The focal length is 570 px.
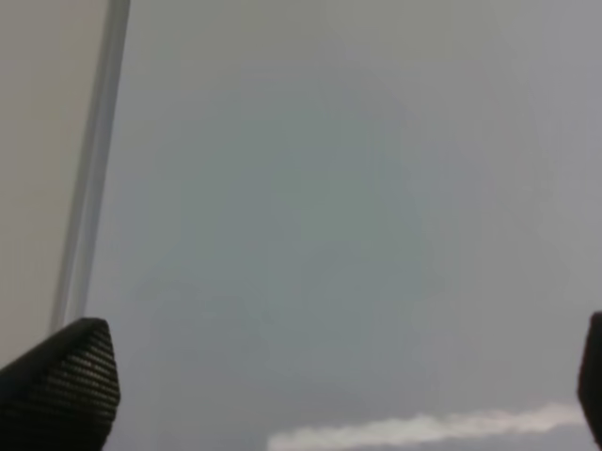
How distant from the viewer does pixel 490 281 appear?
1.308 ft

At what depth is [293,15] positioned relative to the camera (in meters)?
0.508

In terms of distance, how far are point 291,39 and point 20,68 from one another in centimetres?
22.9

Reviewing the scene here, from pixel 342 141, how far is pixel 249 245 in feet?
0.372

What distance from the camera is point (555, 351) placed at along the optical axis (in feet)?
1.254

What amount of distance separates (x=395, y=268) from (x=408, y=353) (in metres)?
0.061

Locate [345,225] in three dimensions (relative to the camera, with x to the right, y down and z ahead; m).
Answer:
(0.029, -0.003, 0.421)

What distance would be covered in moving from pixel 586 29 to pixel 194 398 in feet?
1.420

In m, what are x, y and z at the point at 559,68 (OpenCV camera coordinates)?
(0.208, -0.132, 0.473)

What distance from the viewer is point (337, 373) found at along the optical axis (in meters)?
0.375

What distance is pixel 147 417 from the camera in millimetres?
375

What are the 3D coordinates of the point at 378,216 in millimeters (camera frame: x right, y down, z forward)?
(54, -9, 423)

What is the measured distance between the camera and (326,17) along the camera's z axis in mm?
505

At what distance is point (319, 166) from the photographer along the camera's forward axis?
0.443 metres

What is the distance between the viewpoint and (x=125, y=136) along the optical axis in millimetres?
463

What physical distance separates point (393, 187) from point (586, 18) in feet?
0.773

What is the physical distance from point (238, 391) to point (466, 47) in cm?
33.4

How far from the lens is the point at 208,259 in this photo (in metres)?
0.414
